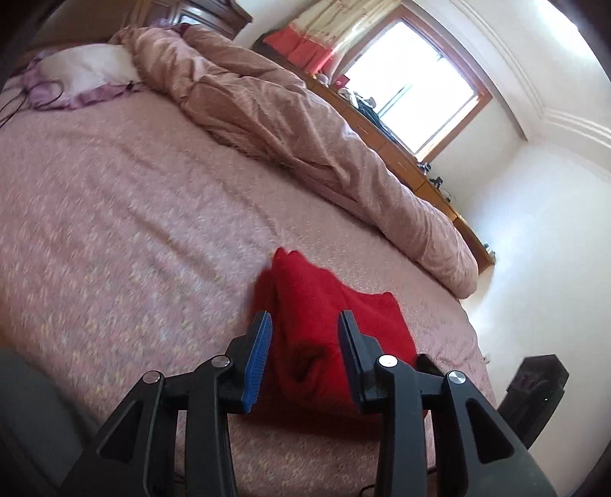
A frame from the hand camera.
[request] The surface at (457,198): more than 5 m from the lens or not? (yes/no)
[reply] no
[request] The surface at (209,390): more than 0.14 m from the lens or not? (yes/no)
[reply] no
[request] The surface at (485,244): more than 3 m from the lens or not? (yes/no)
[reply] no
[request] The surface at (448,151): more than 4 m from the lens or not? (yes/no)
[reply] no
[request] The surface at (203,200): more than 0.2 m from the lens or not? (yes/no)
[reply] yes
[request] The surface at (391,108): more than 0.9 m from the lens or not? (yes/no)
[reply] yes
